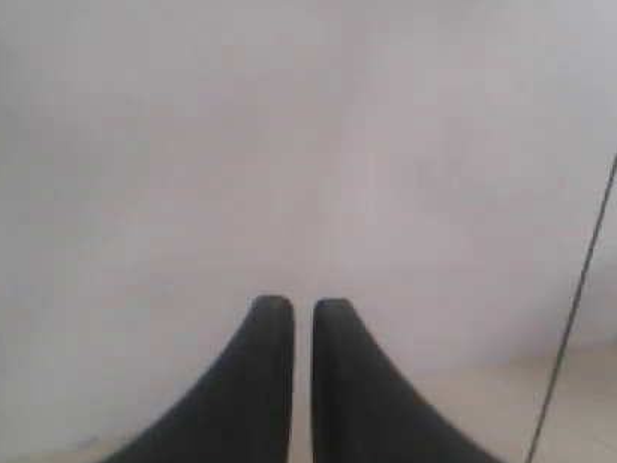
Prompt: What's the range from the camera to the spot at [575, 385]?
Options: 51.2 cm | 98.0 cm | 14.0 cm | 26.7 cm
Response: 98.0 cm

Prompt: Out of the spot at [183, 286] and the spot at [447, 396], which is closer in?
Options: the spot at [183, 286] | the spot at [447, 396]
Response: the spot at [183, 286]

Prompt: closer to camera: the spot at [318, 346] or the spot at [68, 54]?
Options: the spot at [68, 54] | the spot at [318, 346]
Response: the spot at [318, 346]

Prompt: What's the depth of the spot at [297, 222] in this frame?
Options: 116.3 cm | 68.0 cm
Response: 68.0 cm

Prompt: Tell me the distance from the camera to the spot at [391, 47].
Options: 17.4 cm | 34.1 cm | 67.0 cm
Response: 67.0 cm

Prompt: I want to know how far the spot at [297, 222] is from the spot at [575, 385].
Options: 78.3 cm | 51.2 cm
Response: 51.2 cm

